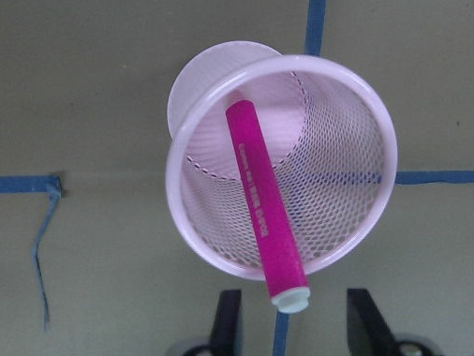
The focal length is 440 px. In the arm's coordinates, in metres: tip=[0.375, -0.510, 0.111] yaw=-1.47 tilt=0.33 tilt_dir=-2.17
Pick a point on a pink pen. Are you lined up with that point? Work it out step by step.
Pink pen: at (280, 257)
Going straight down, the gripper lands at: (290, 307)
Offset right in the image ≈ 0.000 m
Offset up in the image ≈ 0.016 m
Image right, in the arm's axes = (cos(yaw), sin(yaw)) = (cos(-1.47), sin(-1.47)) = (0.101, -0.995)
Image up, in the arm's axes = (-sin(yaw), cos(yaw)) = (0.995, 0.101)
Move = offset right × image right + offset up × image up = 0.000 × (0.101, -0.995) + 0.016 × (0.995, 0.101) = (0.016, 0.002) m
Target = tip + move = (0.375, -0.510) + (0.016, 0.002) = (0.391, -0.508) m
Length of the move = √(0.016² + 0.002²) = 0.016 m
Lined up (within 0.02 m)? 0.016 < 0.02, so yes
